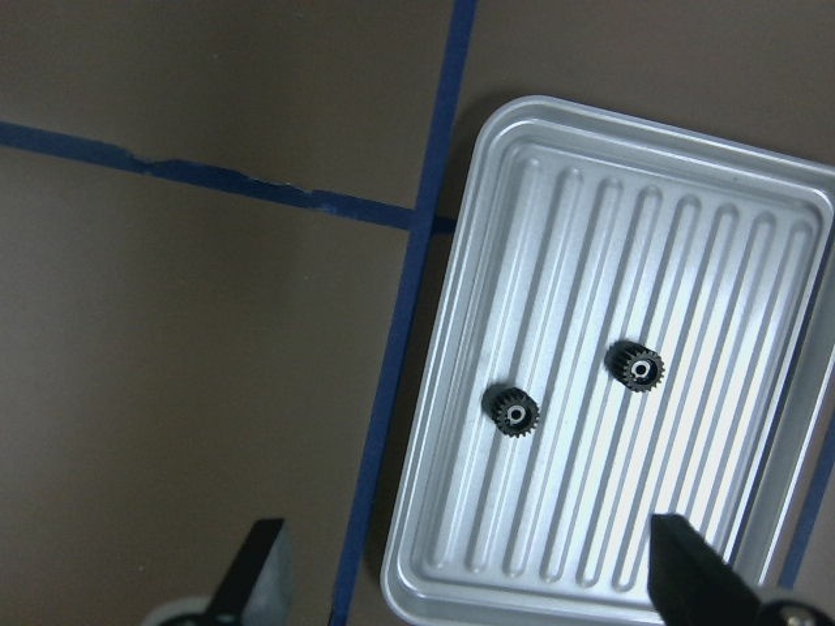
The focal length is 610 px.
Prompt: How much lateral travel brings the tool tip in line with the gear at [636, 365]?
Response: Right by 9.1 cm.

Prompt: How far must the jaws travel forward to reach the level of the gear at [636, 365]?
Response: Approx. 13.3 cm.

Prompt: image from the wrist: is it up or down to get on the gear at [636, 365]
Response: Up.

